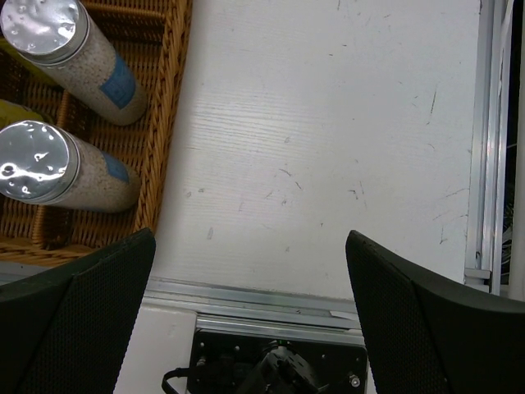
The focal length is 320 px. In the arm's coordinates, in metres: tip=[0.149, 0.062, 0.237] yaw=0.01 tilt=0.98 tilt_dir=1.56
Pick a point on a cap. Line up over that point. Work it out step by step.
Cap: at (38, 153)
Where the gripper would land: (250, 234)
Gap right in the image ≈ -0.144 m
Gap up in the image ≈ 0.053 m
Image right, in the arm's axes = (cos(yaw), sin(yaw)) = (cos(0.01), sin(0.01)) = (1.000, 0.010)
Image up, in the arm's axes = (-sin(yaw), cos(yaw)) = (-0.010, 1.000)
Move = gap right × image right + gap up × image up = -0.144 × (1.000, 0.010) + 0.053 × (-0.010, 1.000) = (-0.145, 0.052) m
New position = tip + move = (0.149, 0.062) + (-0.145, 0.052) = (0.004, 0.114) m
Distance to move = √((-0.145)² + 0.052²) = 0.154 m
Already lined up (within 0.02 m)? 0.154 ≥ 0.02, so no
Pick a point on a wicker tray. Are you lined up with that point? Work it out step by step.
Wicker tray: at (148, 30)
Where the gripper would land: (250, 234)
Gap right in the image ≈ -0.118 m
Gap up in the image ≈ 0.227 m
Image right, in the arm's axes = (cos(yaw), sin(yaw)) = (cos(0.01), sin(0.01)) = (1.000, 0.010)
Image up, in the arm's axes = (-sin(yaw), cos(yaw)) = (-0.010, 1.000)
Move = gap right × image right + gap up × image up = -0.118 × (1.000, 0.010) + 0.227 × (-0.010, 1.000) = (-0.120, 0.226) m
New position = tip + move = (0.149, 0.062) + (-0.120, 0.226) = (0.029, 0.288) m
Distance to move = √((-0.120)² + 0.226²) = 0.256 m
Lined up (within 0.02 m)? 0.256 ≥ 0.02, so no
